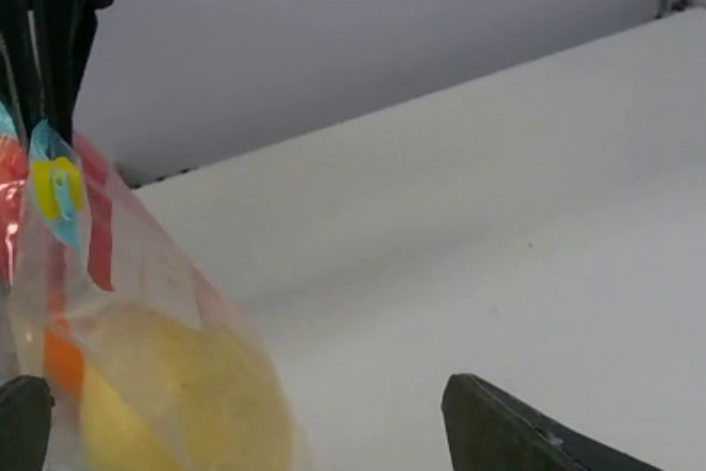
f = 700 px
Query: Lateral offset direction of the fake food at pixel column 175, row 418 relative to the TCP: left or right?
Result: Relative to my fingers, the fake food at pixel column 175, row 418 is on my left.
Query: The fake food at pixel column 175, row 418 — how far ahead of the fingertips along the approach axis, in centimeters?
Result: In the gripper's forward direction, the gap from the tips to the fake food at pixel column 175, row 418 measures 3.2 cm.
